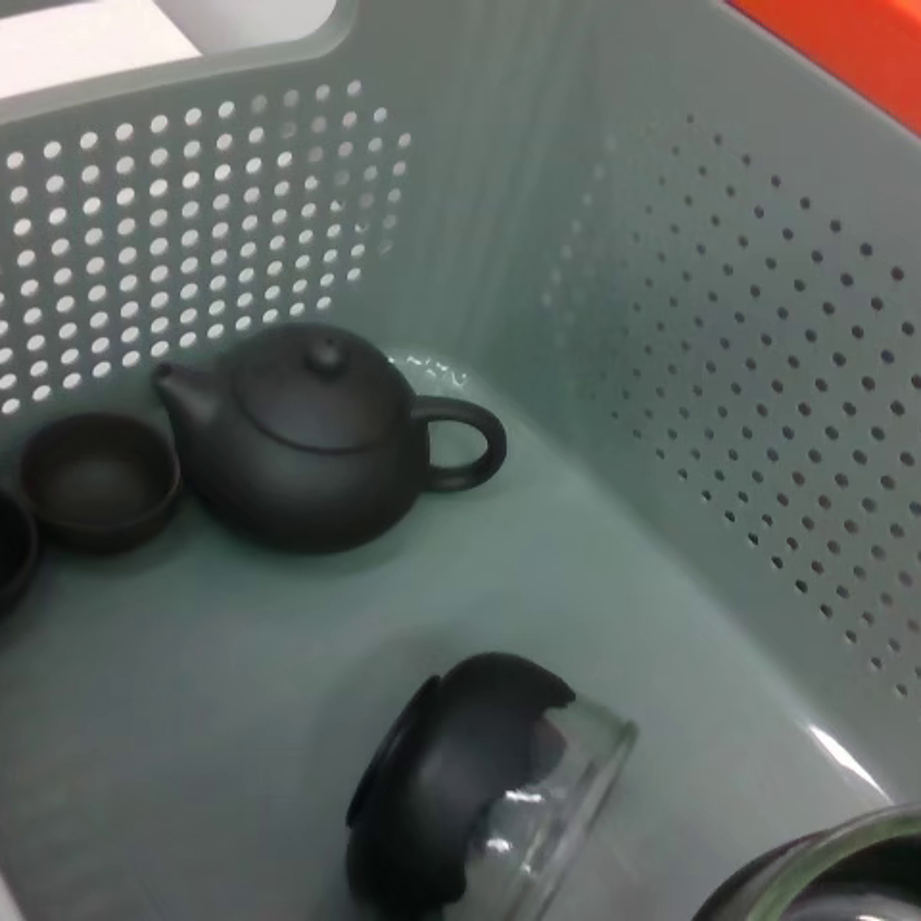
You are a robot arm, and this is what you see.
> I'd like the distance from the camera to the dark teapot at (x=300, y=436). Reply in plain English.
Approximately 34.1 cm.
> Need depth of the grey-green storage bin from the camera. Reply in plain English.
I'd estimate 36.7 cm.
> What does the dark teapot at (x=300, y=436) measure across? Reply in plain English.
8.0 cm
